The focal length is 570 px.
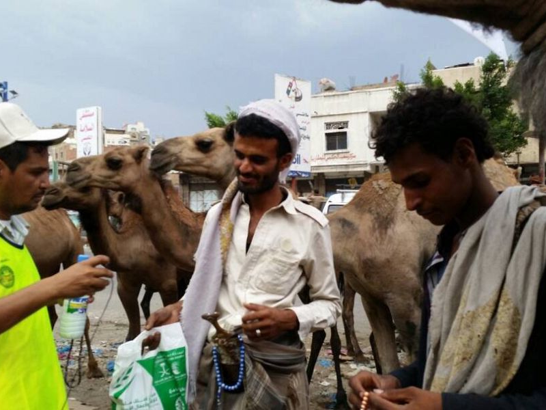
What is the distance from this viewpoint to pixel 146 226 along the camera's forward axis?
5.62 meters

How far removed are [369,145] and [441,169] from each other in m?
0.51

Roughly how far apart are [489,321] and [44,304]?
135 centimetres

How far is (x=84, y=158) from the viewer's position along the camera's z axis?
577cm

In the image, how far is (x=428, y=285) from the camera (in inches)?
69.5

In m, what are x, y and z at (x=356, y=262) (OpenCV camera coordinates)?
(0.70, 0.48, 4.78)

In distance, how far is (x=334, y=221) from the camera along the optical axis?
5087mm

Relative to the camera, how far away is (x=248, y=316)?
215 cm

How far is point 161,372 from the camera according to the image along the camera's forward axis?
2.11 meters

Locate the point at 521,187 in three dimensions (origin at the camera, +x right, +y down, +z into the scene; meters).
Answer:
(0.66, -0.05, 1.50)

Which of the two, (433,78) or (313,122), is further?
(313,122)

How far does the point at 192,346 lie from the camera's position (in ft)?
7.93

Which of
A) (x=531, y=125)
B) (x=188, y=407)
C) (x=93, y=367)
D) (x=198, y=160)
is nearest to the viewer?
(x=531, y=125)

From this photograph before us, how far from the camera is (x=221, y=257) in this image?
2457mm

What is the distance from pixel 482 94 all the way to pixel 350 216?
43.7 feet

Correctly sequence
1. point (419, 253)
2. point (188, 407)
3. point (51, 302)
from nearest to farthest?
point (51, 302)
point (188, 407)
point (419, 253)

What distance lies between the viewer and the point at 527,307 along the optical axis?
126 centimetres

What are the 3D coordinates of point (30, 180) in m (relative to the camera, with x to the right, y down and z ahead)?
(-0.88, -0.09, 2.11)

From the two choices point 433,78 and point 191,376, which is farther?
point 433,78

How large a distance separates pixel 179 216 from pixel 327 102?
2609cm

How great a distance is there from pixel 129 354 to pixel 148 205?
11.9ft

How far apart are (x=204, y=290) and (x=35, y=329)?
0.68 metres

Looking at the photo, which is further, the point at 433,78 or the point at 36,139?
the point at 433,78
